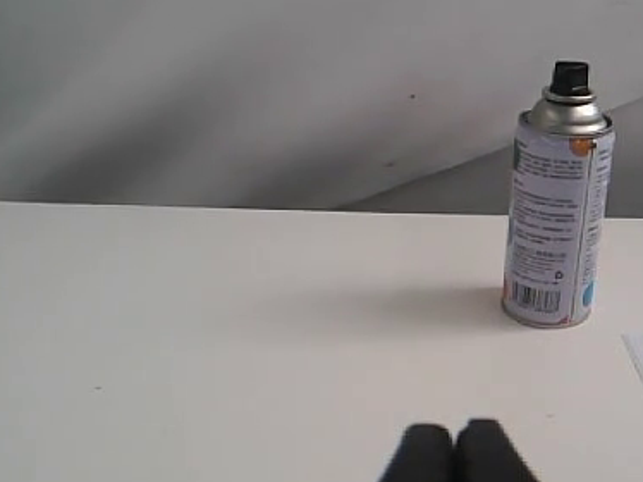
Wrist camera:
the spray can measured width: 57 mm
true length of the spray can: 164 mm
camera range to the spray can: 484 mm
